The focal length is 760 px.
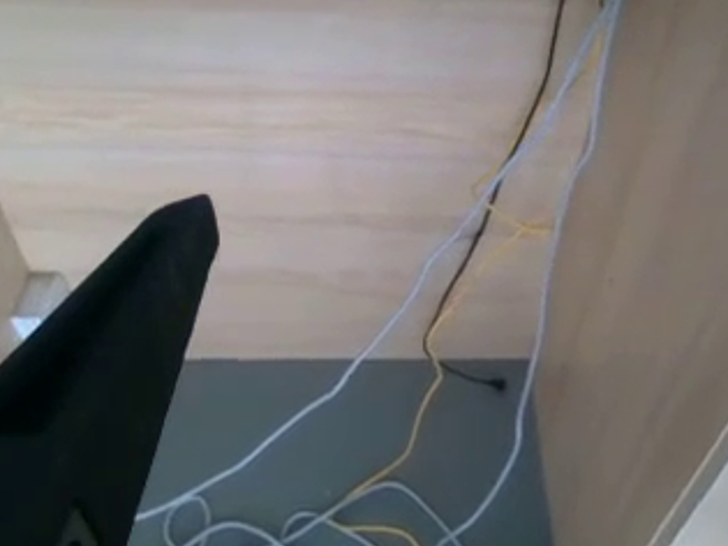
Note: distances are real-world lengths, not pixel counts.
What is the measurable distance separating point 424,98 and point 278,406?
0.519 meters

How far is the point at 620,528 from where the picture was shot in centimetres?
74.4

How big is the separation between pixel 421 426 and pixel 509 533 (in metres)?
0.189

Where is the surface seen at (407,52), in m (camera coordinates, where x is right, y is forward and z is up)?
(0.048, 0.815, 0.229)

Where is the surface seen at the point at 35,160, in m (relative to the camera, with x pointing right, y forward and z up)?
(-0.370, 0.944, 0.127)

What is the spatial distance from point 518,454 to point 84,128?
69.6 centimetres

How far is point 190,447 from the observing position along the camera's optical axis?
1.122 metres

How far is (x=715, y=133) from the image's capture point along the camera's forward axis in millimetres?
542

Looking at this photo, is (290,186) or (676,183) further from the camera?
(290,186)

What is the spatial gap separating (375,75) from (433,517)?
0.580 metres

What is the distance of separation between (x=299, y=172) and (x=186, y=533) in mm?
494

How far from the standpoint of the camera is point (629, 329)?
725 millimetres

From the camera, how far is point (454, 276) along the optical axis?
3.483 feet

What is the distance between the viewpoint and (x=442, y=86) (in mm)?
843

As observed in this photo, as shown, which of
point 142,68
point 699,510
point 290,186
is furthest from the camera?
point 290,186

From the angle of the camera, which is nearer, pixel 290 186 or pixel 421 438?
pixel 290 186

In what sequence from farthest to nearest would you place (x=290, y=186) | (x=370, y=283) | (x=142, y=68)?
(x=370, y=283)
(x=290, y=186)
(x=142, y=68)

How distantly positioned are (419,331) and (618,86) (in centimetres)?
50.8

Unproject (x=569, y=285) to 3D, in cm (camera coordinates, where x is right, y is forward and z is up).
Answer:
(25.4, 93.3, -1.9)

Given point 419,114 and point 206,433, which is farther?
point 206,433

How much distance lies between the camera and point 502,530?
1.034 m

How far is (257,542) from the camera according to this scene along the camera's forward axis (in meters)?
1.042

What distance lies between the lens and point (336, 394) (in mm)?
1154
